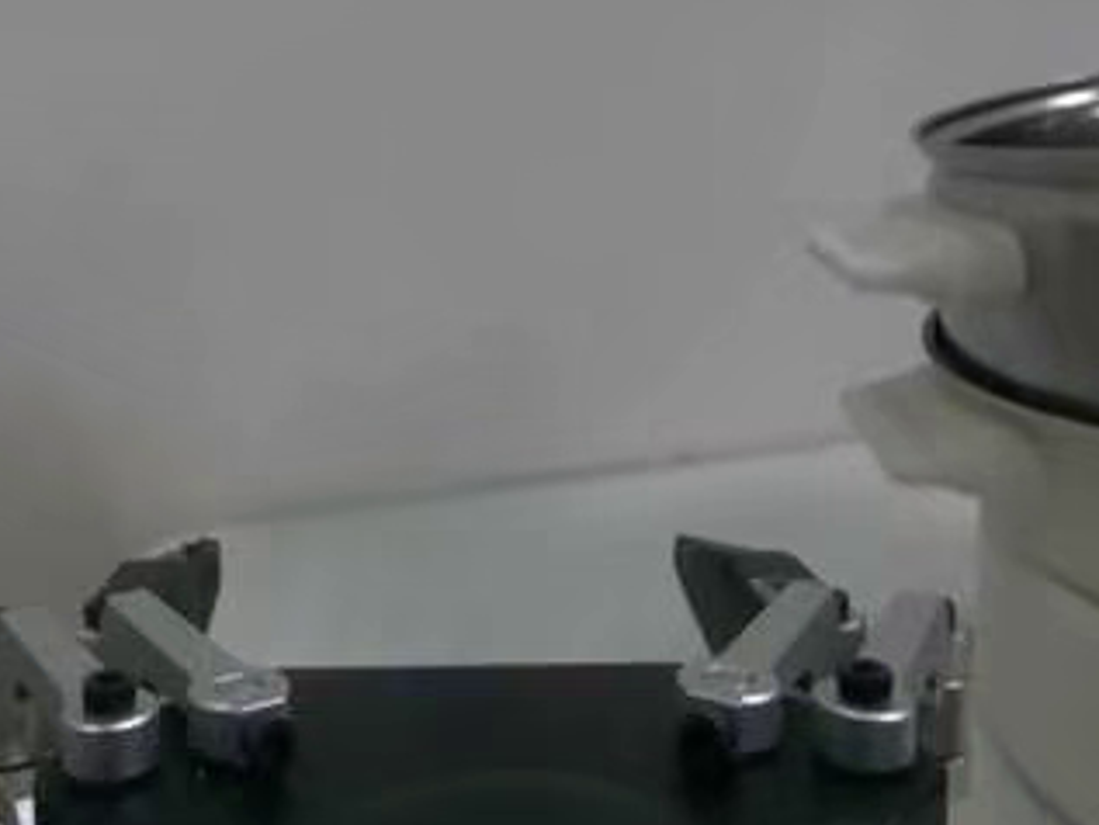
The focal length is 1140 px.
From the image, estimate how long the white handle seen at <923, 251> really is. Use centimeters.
6.5 cm
